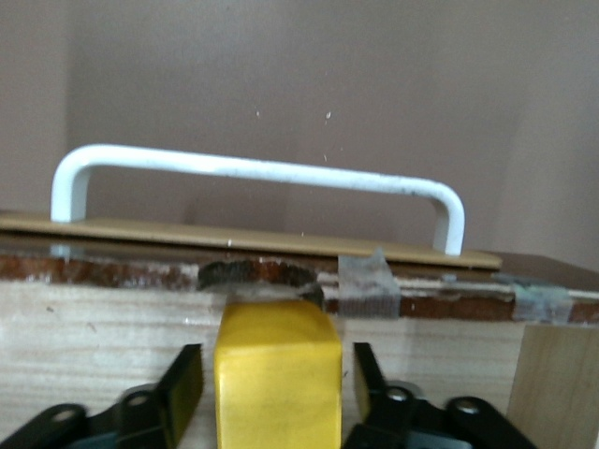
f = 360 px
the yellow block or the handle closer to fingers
the yellow block
